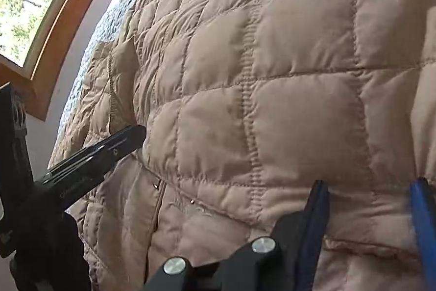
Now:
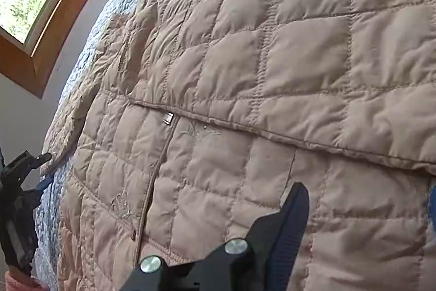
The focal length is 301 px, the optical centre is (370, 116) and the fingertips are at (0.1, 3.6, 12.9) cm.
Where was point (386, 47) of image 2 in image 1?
[410, 129]
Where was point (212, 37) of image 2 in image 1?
[183, 92]
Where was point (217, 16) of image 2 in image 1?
[185, 62]
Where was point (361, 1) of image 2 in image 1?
[369, 52]
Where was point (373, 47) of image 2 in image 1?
[394, 130]
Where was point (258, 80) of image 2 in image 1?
[253, 162]
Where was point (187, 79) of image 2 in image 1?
[164, 146]
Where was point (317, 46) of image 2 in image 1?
[318, 121]
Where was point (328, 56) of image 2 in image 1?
[335, 137]
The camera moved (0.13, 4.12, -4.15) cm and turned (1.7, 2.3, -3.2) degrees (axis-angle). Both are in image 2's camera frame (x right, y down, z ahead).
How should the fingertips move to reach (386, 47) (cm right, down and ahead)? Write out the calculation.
In image 1: (410, 129)
Lens distortion: small
With the camera's turn undone = (410, 129) rotated by (-1.7, -2.3, 3.2) degrees = (397, 140)
Disparity in y = 140 - 47 = 93 px
Pixels from centre = 140 - 116 = 24 px
Depth = (focal length * move down - pixels from centre * move ahead) / disparity = (301 * 4.12 - 24 * (-4.15)) / 93 = (1240.12 - (-99.6)) / 93 = 1339.72 / 93 = 14.4 cm
Right of the camera = (x - centre x) * depth / focal length = (386 - 370) * 14.4 / 301 = 0.8 cm
Down from the camera = (y - centre y) * depth / focal length = (47 - 116) * 14.4 / 301 = -3.3 cm
Offset = (right, down, depth) - fingertips = (0.8, -3.3, 14.4) - (0.1, 3.6, 12.9) = (0.7, -6.9, 1.5) cm
Between the fingers? no
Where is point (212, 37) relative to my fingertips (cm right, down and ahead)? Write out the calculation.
In image 1: (183, 92)
Lens distortion: too large to triangulate
Depth by eye ~ 19.4 cm
Right of the camera ~ -11.6 cm
Down from the camera ~ -5.8 cm
Offset = (right, down, depth) - fingertips = (-11.6, -5.8, 19.4) - (0.1, 3.6, 12.9) = (-11.7, -9.4, 6.5) cm
Between the fingers? no
